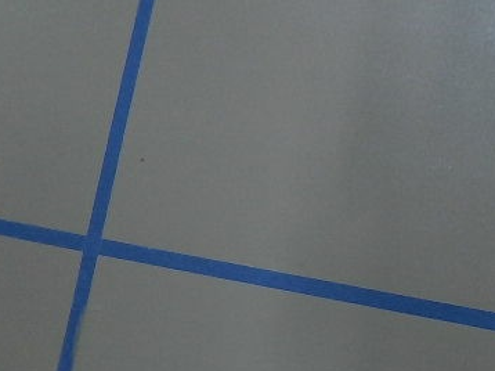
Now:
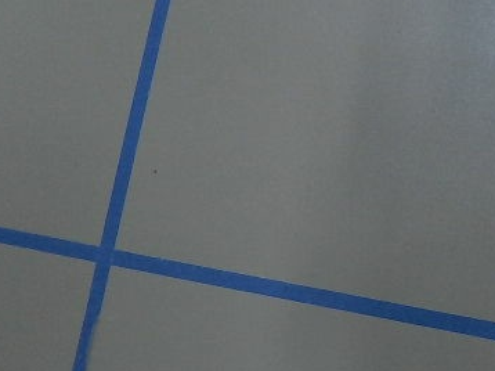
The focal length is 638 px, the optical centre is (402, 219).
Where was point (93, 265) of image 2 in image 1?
[80, 254]
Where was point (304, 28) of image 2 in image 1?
[293, 14]
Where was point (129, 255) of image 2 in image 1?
[116, 244]
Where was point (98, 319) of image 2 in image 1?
[86, 308]
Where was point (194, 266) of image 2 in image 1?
[182, 255]
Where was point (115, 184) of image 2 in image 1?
[102, 173]
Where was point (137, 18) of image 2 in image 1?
[124, 5]
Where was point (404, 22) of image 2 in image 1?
[394, 8]
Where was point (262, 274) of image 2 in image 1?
[250, 263]
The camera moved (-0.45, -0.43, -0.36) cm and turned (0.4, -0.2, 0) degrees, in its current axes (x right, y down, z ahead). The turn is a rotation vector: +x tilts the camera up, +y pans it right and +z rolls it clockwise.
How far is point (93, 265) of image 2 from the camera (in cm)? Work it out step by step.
Same point in image 1: (80, 254)
Lens distortion: small
Corrected for the turn = (80, 254) rotated by (-0.4, 0.2, 0) degrees = (83, 258)
Disparity in x = 83 − 93 = -10 px
Pixels from centre = 83 − 402 = -319 px
Depth = (focal length × move right − pixels from centre × move ahead) / disparity = (638 × (-0.45) − (-319) × (-0.36)) / (-10) = (-287.1 − 114.84) / (-10) = -401.94 / (-10) = 40.2 cm
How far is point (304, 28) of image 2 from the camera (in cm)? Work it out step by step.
Same point in image 1: (293, 14)
Lens distortion: small
Corrected for the turn = (293, 14) rotated by (-0.4, 0.2, 0) degrees = (296, 19)
Disparity in y = 19 − 28 = -9 px, too small to triangulate
Depth by eye ≈ 39.2 cm
